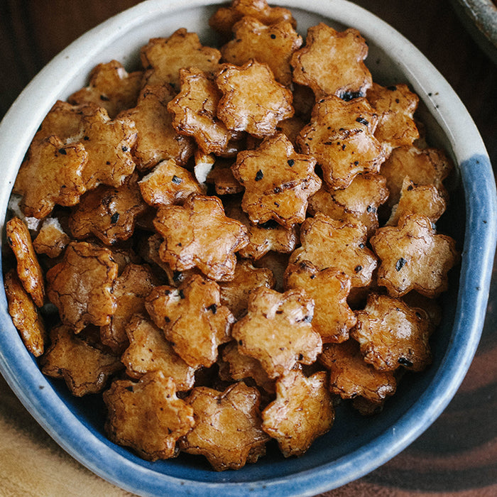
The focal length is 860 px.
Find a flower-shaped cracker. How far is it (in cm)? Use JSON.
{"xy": [200, 236], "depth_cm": 27.5}
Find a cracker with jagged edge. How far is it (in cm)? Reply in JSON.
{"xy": [192, 319], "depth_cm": 27.2}
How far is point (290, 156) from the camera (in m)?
0.281
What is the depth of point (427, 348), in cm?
28.5
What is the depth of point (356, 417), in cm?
29.1
